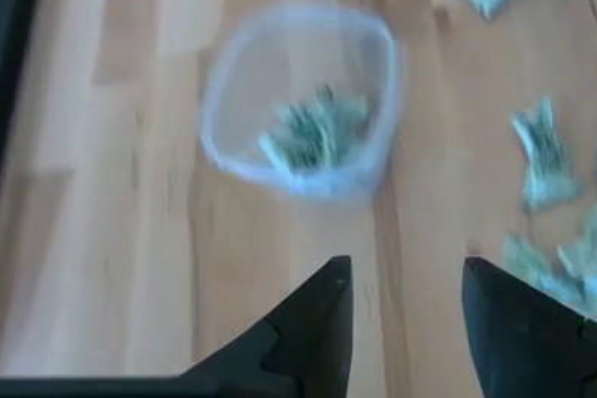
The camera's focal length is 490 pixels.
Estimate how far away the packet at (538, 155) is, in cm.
23.7
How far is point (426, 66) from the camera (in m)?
0.27
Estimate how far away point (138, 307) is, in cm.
25.0
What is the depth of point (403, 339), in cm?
22.2
